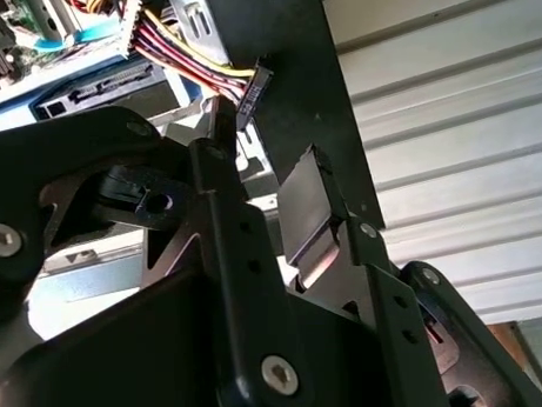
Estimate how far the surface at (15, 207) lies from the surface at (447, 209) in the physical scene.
Approximately 37.8 centimetres.
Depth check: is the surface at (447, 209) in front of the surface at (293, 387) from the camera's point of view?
No.
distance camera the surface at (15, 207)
Approximately 7.1 centimetres.
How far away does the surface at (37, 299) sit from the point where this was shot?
Approximately 23.0 centimetres.
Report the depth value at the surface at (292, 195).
Approximately 15.0 centimetres.
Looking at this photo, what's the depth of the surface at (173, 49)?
Approximately 15.3 centimetres.
